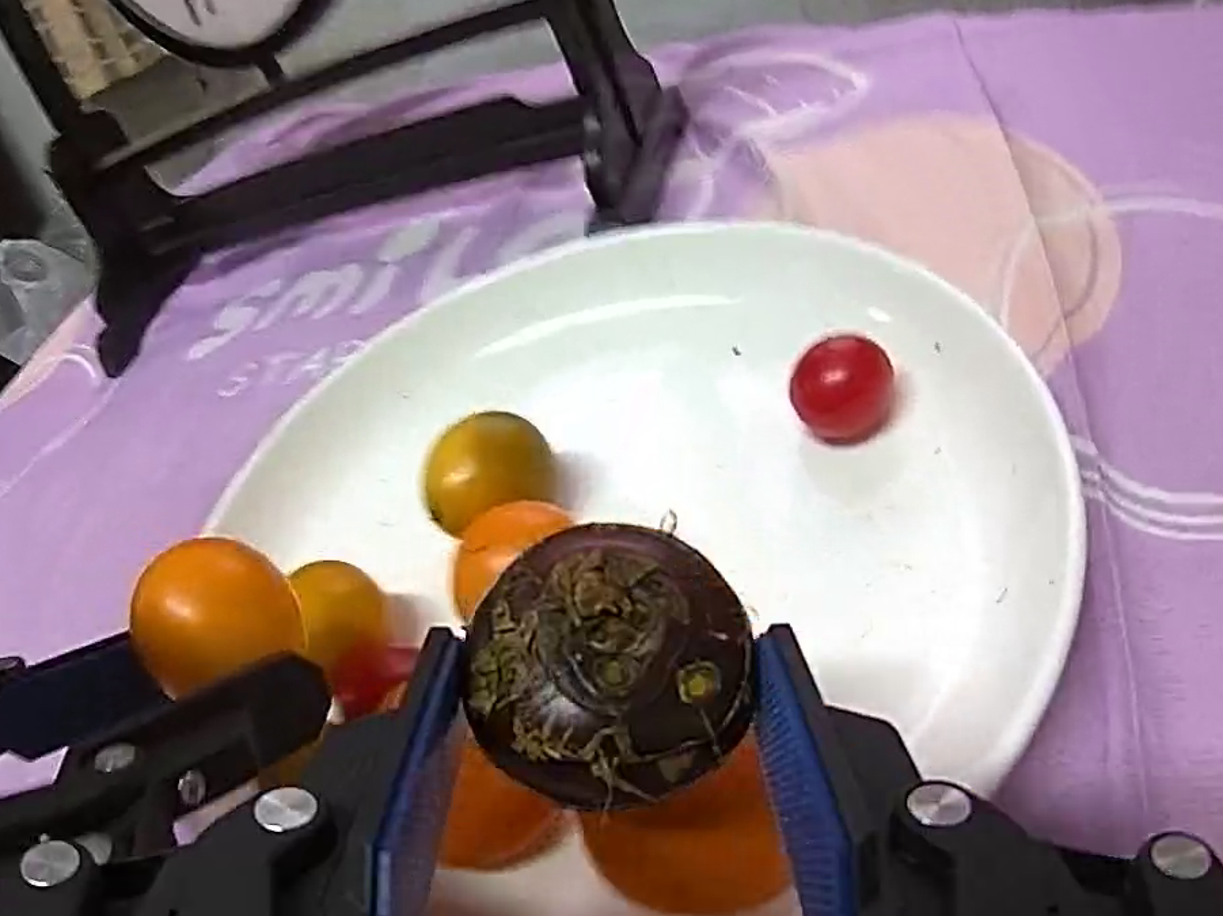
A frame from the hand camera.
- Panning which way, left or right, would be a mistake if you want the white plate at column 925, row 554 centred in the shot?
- left
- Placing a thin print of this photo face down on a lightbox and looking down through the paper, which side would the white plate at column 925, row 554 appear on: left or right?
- left
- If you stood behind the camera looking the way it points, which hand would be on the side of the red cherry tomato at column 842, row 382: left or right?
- right
